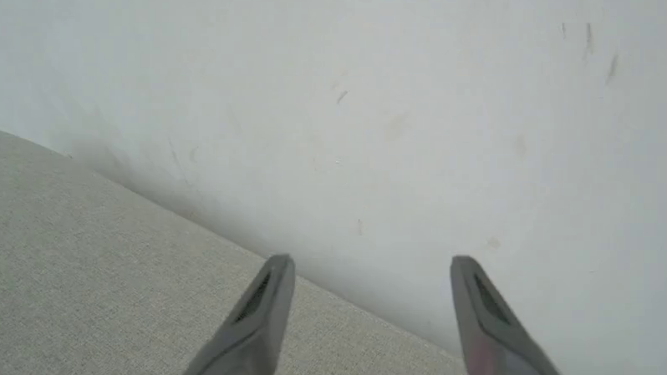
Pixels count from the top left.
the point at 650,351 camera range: 268 millimeters
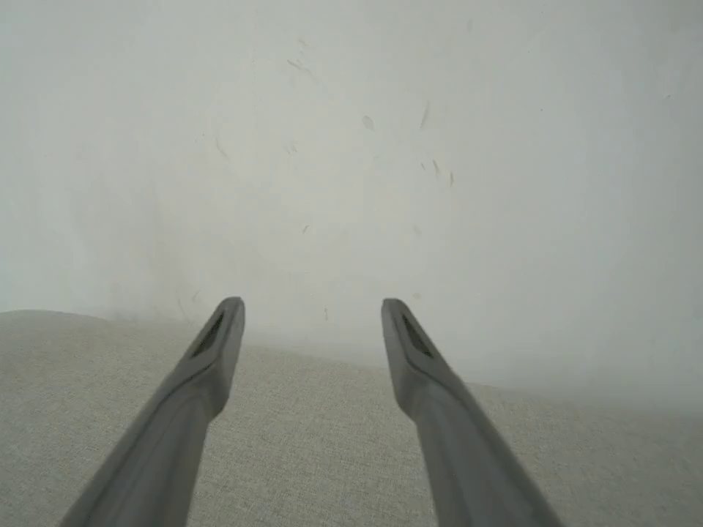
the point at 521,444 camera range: 287 millimeters
